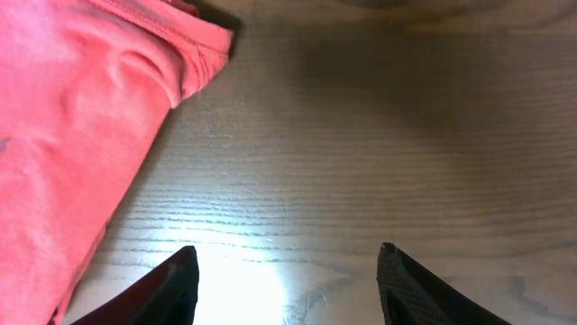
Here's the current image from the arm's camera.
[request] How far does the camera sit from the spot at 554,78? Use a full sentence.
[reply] The spot at 554,78 appears at a camera distance of 20.8 centimeters.
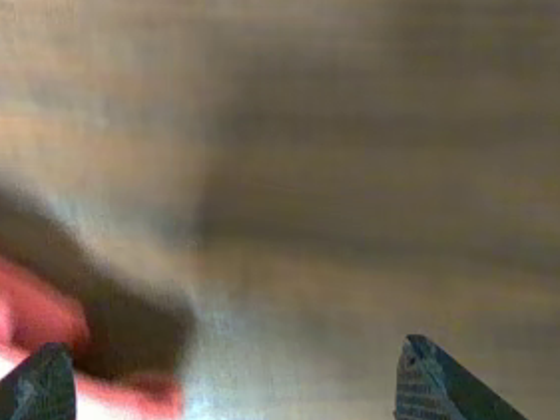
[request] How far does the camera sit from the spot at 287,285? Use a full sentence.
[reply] The spot at 287,285 appears at a camera distance of 15.4 centimeters.
